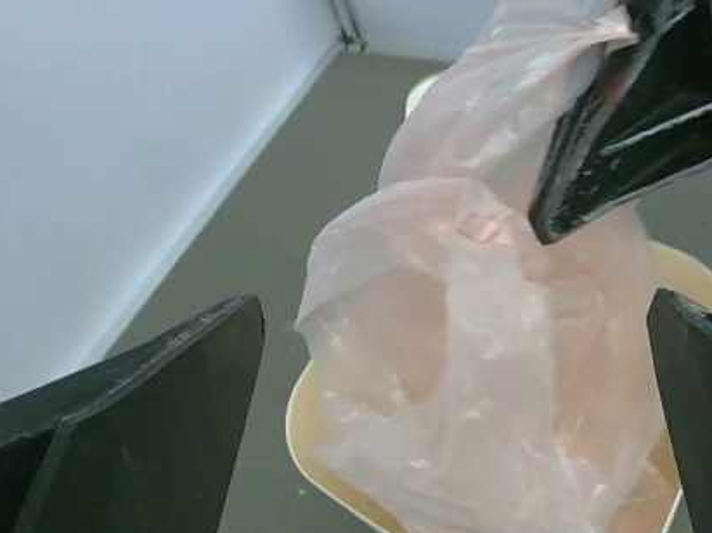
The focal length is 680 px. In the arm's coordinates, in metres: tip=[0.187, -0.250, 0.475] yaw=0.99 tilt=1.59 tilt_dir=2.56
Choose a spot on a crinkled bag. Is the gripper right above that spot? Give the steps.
Crinkled bag: at (482, 355)
Where the gripper would land: (520, 482)
Error right in the image ~ -0.005 m
Error up in the image ~ 0.027 m
Image right, in the arm's axes = (cos(yaw), sin(yaw)) = (cos(0.99), sin(0.99)) = (0.549, 0.836)
Image up, in the arm's axes = (-sin(yaw), cos(yaw)) = (-0.836, 0.549)
Move = error right * image right + error up * image up = -0.005 * (0.549, 0.836) + 0.027 * (-0.836, 0.549) = (-0.025, 0.011) m
Goal = tip + move = (0.187, -0.250) + (-0.025, 0.011) = (0.162, -0.239) m
Length of the move = sqrt((-0.025)**2 + 0.011**2) = 0.027 m
Lined up (within 0.02 m)? 0.027 >= 0.02, so no
